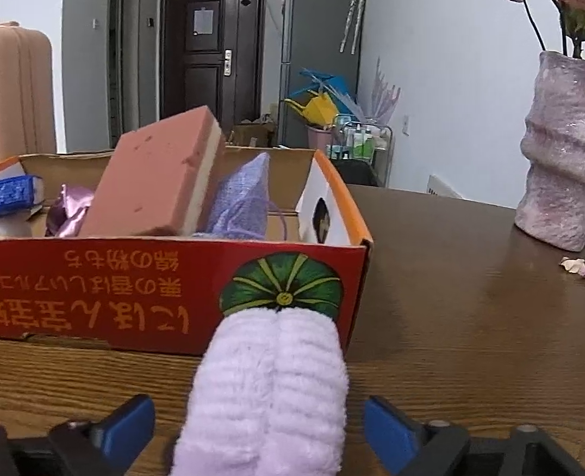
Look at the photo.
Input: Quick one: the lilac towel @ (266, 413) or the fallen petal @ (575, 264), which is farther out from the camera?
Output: the fallen petal
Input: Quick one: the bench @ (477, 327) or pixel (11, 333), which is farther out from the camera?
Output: the bench @ (477, 327)
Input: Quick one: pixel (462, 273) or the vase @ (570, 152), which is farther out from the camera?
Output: the vase @ (570, 152)
